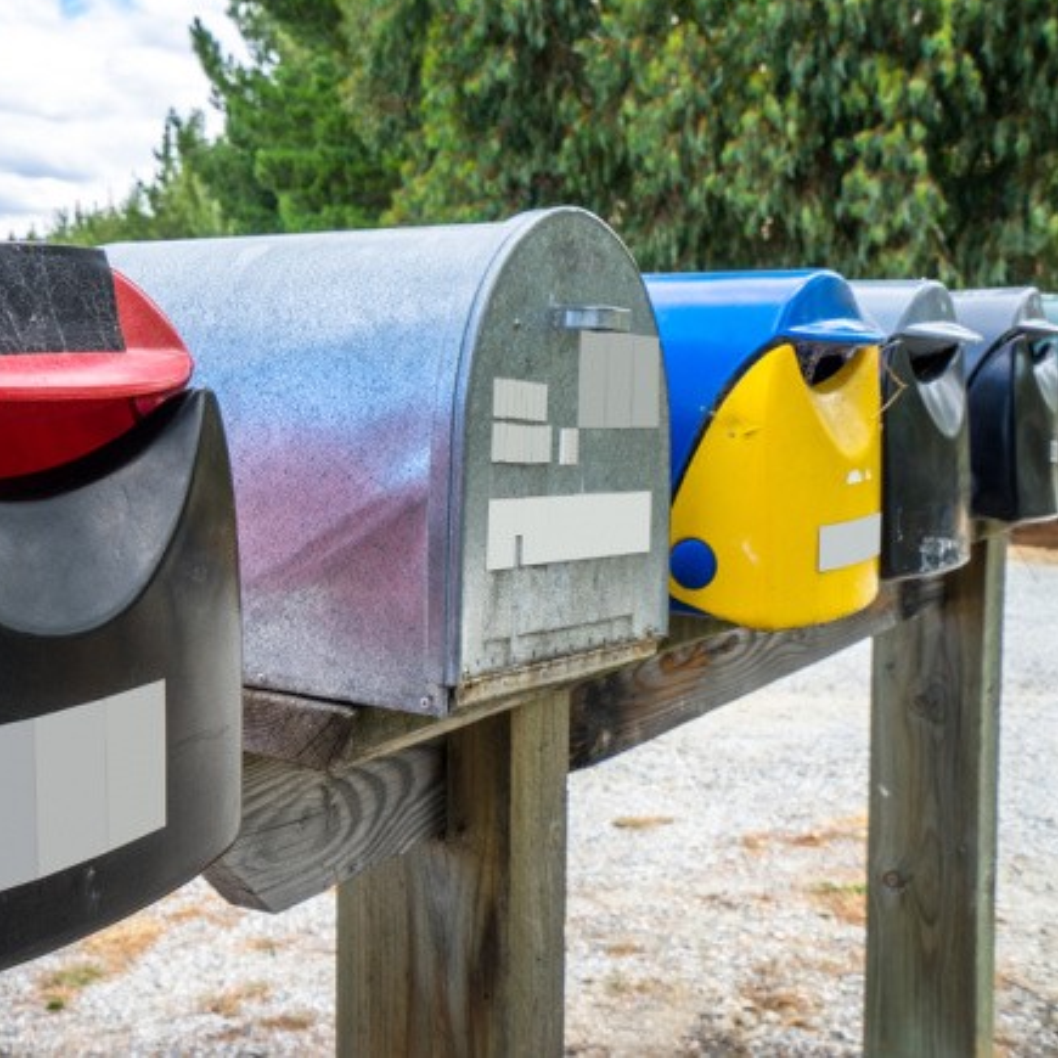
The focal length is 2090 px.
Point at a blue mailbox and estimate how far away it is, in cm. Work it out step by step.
Location: (772, 443)
Edge pixels: (757, 273), (786, 626)
Span in the image = √((786 − 757)² + (626 − 273)²) = 354 px
Real span ≈ 28.1 cm
Depth = focal length × real span ÷ span in the image = 2090 × 28.1 ÷ 354 = 165.9 cm
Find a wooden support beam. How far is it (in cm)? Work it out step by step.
Location: (713, 674)
Edge pixels: (572, 728), (937, 587)
Span in the image = √((937 − 572)² + (728 − 587)²) = 391 px
Real span ≈ 33.8 cm
Depth = focal length × real span ÷ span in the image = 2090 × 33.8 ÷ 391 = 180.7 cm
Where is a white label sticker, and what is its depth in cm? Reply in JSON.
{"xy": [54, 791], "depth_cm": 103.5}
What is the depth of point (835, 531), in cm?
169.6
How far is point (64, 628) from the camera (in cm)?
103.2
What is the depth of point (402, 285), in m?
1.381
